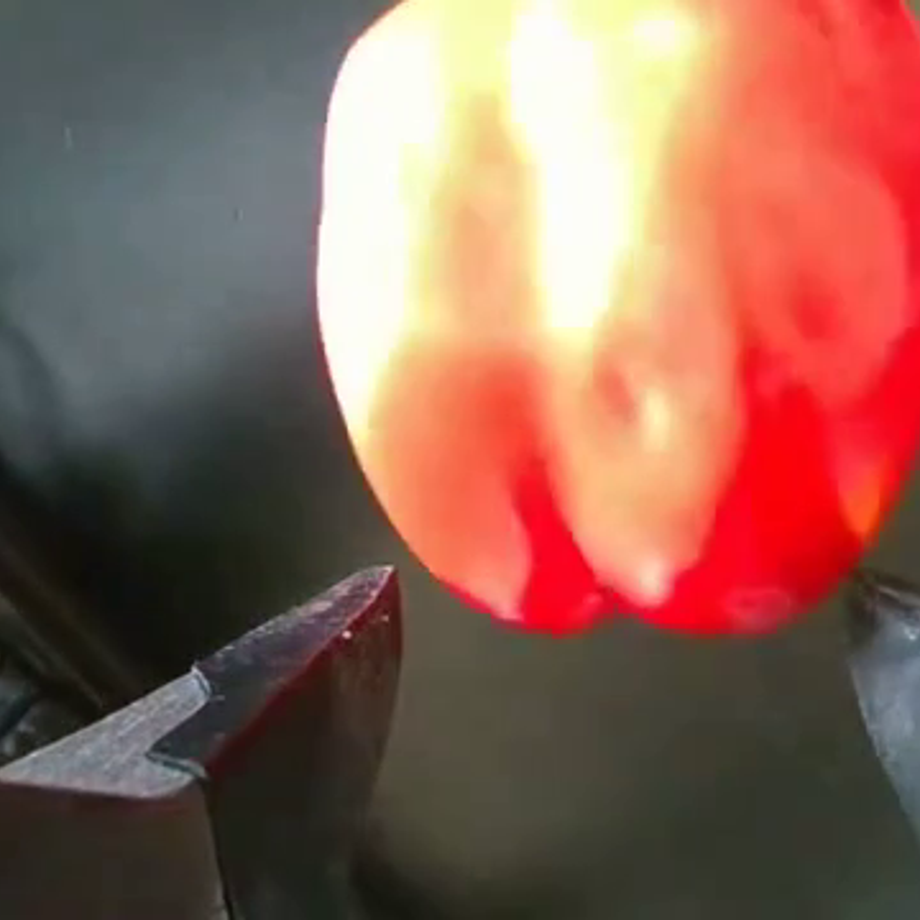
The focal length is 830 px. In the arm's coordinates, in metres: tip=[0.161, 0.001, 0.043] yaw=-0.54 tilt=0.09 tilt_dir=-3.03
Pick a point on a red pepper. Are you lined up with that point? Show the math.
Red pepper: at (642, 307)
Spot straight below the gripper: (630, 450)
Offset right in the picture ≈ -0.001 m
Offset up in the picture ≈ 0.043 m
Picture right, in the arm's axes = (cos(yaw), sin(yaw)) = (cos(-0.54), sin(-0.54)) = (0.858, -0.514)
Picture up, in the arm's axes = (-sin(yaw), cos(yaw)) = (0.514, 0.858)
Move = offset right * picture right + offset up * picture up = -0.001 * (0.858, -0.514) + 0.043 * (0.514, 0.858) = (0.021, 0.037) m
Goal = tip + move = (0.161, 0.001) + (0.021, 0.037) = (0.182, 0.038) m
Length of the move = sqrt(0.021^2 + 0.037^2) = 0.043 m
Lined up (within 0.02 m)? 0.043 >= 0.02, so no
